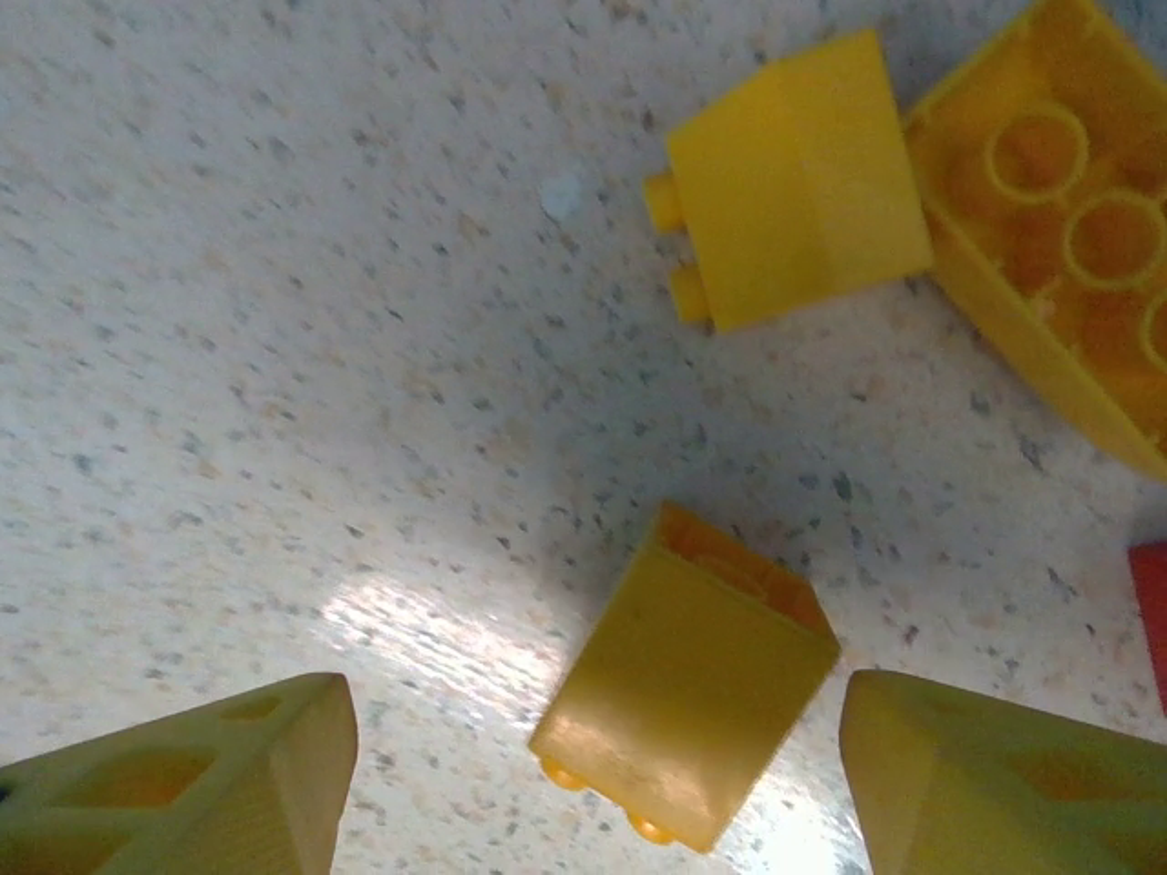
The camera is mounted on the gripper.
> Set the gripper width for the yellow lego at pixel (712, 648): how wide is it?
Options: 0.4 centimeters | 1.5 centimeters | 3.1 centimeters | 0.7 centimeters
3.1 centimeters
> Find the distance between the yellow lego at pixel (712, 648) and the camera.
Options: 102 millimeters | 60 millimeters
102 millimeters
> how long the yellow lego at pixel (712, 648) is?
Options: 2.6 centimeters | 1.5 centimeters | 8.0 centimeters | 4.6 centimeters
4.6 centimeters
